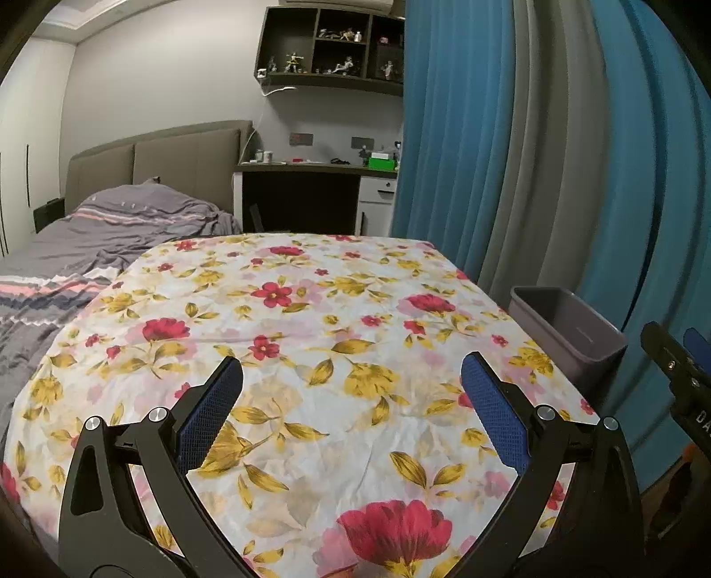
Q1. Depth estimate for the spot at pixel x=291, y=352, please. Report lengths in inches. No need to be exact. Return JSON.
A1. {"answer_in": 12}

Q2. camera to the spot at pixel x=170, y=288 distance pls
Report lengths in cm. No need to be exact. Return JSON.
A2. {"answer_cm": 41}

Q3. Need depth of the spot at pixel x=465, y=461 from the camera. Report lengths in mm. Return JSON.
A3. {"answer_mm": 194}

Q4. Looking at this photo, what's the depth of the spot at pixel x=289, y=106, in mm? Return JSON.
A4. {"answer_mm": 1610}

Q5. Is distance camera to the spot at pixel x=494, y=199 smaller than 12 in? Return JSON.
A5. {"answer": false}

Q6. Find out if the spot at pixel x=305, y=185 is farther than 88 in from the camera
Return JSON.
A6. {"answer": false}

